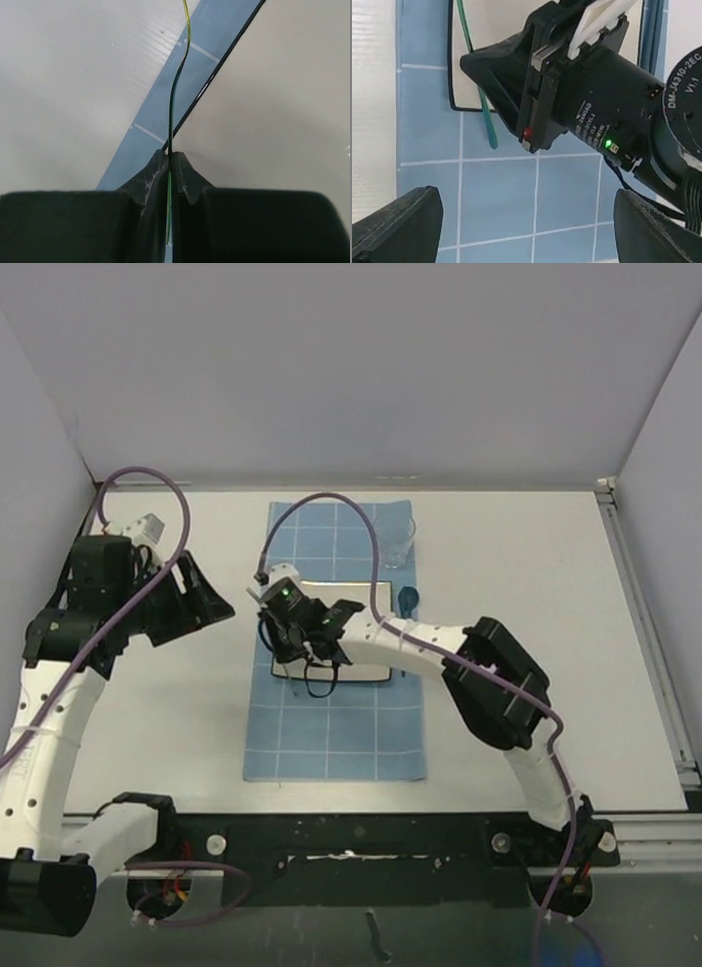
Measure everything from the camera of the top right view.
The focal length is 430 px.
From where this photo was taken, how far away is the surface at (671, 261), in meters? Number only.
0.083

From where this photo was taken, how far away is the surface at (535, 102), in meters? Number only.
0.267

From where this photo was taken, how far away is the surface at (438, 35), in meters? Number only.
0.369

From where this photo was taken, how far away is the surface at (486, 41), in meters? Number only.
0.377

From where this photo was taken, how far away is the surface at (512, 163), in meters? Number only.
0.420

